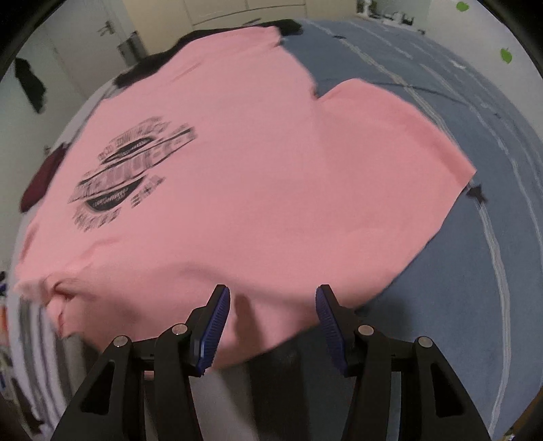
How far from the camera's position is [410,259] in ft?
0.46

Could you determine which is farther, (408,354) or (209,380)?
(209,380)

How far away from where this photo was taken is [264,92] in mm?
249

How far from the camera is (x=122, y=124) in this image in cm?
31.4

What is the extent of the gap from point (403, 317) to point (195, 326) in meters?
0.14

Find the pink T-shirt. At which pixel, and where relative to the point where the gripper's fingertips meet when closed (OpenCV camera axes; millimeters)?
(244, 176), offset (-23, -90, 59)

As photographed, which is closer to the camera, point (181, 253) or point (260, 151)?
point (181, 253)

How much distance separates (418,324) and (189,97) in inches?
16.95

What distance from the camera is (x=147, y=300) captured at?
157mm

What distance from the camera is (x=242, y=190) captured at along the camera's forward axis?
183 millimetres

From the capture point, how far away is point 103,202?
0.22 m

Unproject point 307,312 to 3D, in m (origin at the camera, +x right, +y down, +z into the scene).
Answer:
(0.028, 0.055, 0.138)

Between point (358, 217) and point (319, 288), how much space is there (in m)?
0.08

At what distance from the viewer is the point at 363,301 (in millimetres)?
135

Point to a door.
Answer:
(92, 37)

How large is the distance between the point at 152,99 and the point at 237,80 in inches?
7.95

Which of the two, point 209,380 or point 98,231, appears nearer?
point 209,380

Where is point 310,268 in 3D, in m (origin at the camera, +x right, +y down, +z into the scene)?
(0.031, 0.025, 0.150)

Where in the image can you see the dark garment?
(146,66)

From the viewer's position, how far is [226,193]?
18.5 centimetres
